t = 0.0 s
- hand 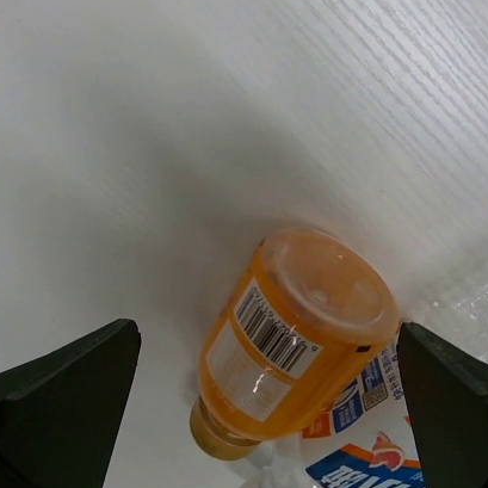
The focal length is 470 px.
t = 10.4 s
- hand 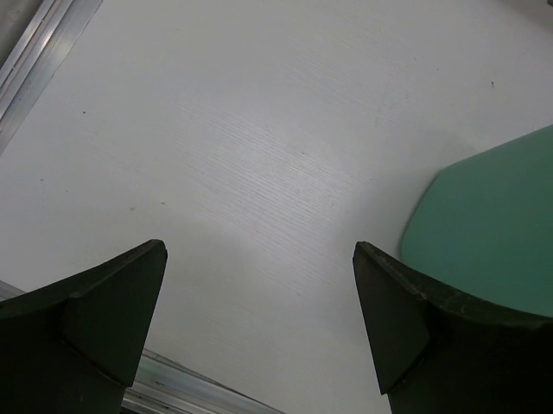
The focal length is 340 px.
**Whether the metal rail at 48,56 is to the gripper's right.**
nope

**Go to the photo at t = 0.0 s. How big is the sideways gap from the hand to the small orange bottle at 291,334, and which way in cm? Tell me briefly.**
Roughly 0.9 centimetres right for the small orange bottle at 291,334.

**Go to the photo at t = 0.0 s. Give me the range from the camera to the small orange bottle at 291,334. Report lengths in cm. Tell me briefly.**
The camera is 16.3 centimetres from the small orange bottle at 291,334.

